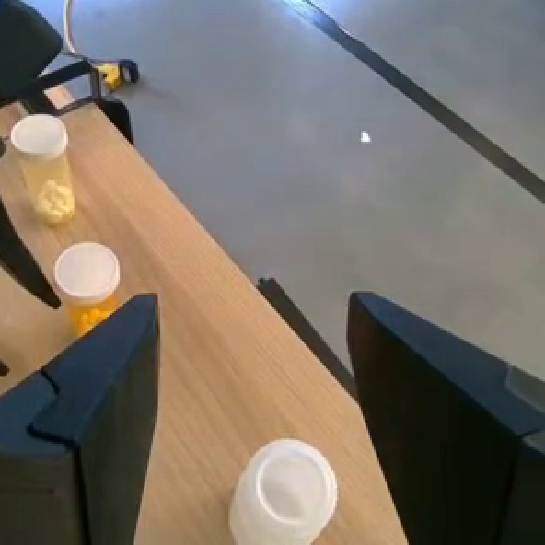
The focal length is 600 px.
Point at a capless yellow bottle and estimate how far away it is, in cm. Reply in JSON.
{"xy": [43, 168], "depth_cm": 29.4}
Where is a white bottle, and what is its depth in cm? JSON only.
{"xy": [286, 490], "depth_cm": 19.6}
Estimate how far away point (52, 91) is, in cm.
40.0
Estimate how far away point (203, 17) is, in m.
2.153
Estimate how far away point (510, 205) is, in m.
1.684
